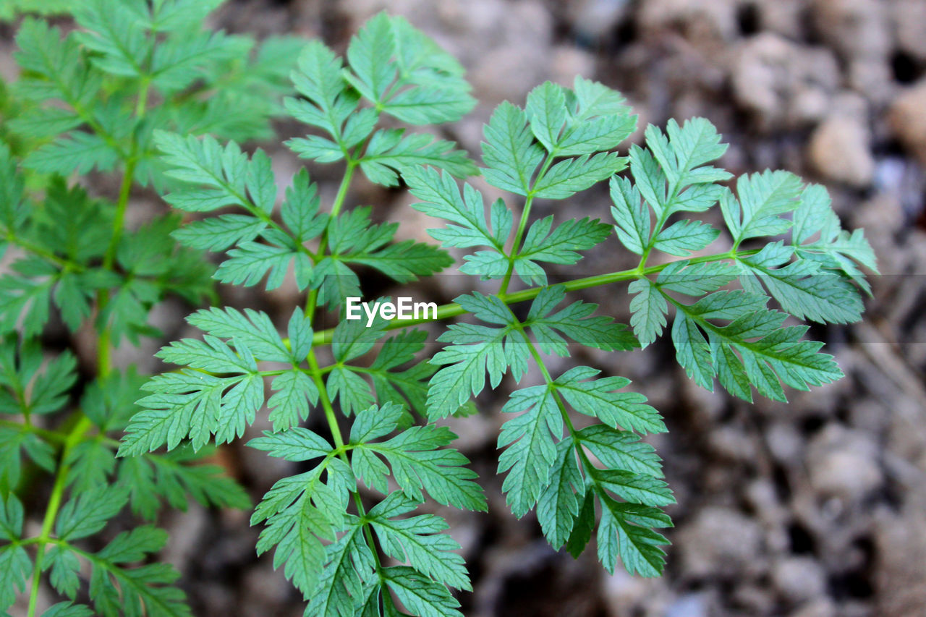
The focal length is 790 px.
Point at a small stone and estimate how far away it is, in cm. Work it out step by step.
Pixel: (783, 81)
Edges: (731, 66), (833, 95)
Apparent span = √((833 - 731)² + (95 - 66)²) = 106 px
True span ≈ 2.7 cm
Distance = focal length × true span / apparent span = 790 × 2.7 / 106 = 20.1 cm
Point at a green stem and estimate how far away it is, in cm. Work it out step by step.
Pixel: (101, 372)
Edges: (30, 613), (134, 161)
Apparent span = √((134 - 30)² + (613 - 161)²) = 464 px
True span ≈ 9.2 cm
Distance = focal length × true span / apparent span = 790 × 9.2 / 464 = 15.7 cm
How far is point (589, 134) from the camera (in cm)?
12.9
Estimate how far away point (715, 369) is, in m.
0.120
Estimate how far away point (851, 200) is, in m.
0.196
